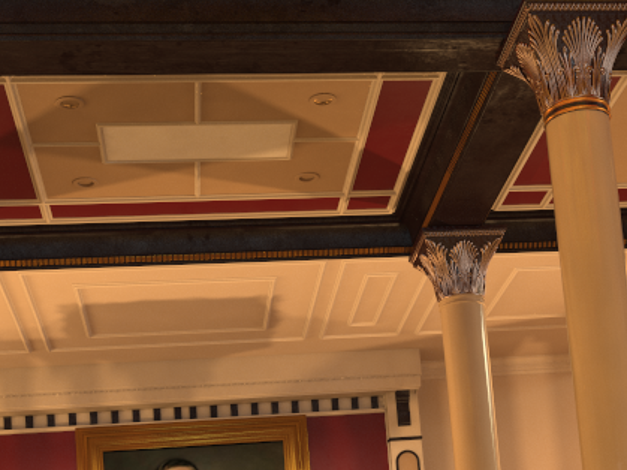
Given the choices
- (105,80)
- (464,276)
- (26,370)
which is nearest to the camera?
(105,80)

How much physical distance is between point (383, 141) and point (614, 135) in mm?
1687

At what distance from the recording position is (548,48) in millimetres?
7309

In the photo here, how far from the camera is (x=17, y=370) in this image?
14.3 meters

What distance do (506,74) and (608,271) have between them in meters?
1.65

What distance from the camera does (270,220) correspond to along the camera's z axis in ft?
34.8

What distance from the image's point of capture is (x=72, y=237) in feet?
34.5

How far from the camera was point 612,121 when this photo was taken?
946 cm

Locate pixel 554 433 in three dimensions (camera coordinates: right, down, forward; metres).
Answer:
(2.87, 2.30, 15.21)

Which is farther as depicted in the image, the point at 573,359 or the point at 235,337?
the point at 235,337

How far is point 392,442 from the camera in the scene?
14658mm

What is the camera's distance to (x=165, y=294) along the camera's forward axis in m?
12.5

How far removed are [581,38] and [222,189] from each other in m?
3.55

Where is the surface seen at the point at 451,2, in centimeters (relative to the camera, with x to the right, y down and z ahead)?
(75, -126, 764)

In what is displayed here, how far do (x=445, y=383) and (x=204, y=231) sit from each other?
5.56 metres

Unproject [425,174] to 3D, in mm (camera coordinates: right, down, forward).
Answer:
(821, -433, 9902)

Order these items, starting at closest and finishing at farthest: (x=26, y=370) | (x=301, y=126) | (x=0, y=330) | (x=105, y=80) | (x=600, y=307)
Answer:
(x=600, y=307) → (x=105, y=80) → (x=301, y=126) → (x=0, y=330) → (x=26, y=370)

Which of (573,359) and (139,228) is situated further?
(139,228)

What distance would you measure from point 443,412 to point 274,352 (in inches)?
87.0

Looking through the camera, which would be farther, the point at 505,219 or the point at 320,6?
the point at 505,219

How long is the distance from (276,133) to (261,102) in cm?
46

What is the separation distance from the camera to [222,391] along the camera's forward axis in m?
14.4

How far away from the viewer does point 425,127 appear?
935 cm
